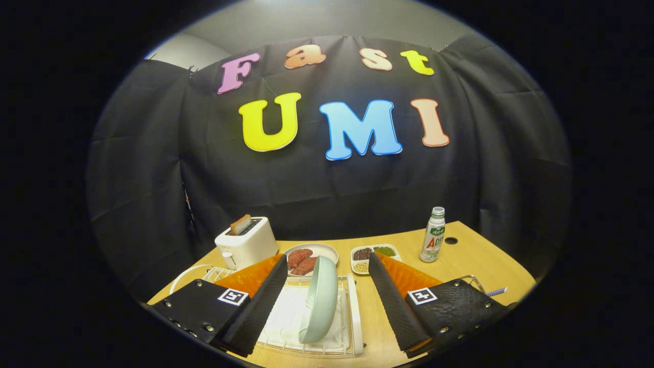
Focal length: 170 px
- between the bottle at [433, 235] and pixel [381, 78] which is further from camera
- pixel [381, 78]
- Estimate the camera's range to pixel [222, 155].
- 0.694 metres
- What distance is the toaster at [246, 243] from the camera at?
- 0.384 metres
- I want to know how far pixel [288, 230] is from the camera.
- 0.757 metres
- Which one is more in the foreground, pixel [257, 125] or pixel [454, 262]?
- pixel [454, 262]
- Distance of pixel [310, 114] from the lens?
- 0.690 metres
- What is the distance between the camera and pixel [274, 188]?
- 0.727 metres
